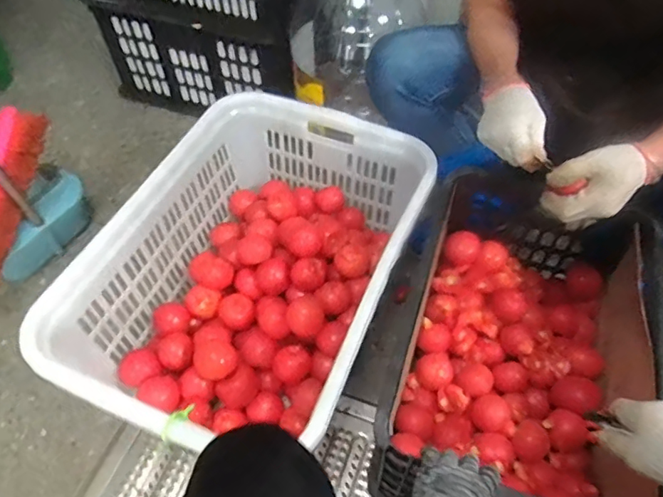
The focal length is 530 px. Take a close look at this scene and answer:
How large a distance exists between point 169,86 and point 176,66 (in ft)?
0.221

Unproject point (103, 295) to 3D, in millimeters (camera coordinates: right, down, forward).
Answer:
(-330, 68, 782)

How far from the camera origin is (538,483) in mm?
715

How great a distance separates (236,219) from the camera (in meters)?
1.025

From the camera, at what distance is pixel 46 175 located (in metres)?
1.124

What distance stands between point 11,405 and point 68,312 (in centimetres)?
30.4

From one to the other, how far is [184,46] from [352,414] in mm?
852

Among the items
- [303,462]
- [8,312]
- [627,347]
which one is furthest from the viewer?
[8,312]

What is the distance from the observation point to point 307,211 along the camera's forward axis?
991 millimetres

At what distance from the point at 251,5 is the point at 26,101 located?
703 mm

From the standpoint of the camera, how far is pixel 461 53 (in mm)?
834

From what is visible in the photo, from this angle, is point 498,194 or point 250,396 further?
point 498,194

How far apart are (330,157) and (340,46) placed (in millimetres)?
208

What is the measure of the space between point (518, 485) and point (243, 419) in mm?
409

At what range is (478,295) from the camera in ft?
2.877

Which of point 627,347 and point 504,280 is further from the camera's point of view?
point 504,280

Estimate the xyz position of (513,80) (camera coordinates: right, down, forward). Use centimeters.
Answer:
(25.8, -23.8, 74.0)

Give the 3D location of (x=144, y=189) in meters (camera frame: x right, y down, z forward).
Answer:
(-0.282, -0.089, 0.815)

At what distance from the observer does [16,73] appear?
142.0cm

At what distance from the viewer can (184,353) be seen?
837 millimetres

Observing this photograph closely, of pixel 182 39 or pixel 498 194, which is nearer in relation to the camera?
pixel 498 194

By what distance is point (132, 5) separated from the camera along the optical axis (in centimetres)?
113.0

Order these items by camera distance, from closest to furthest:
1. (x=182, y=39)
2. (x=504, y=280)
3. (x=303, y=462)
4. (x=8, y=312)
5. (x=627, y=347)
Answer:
(x=303, y=462) → (x=627, y=347) → (x=504, y=280) → (x=8, y=312) → (x=182, y=39)
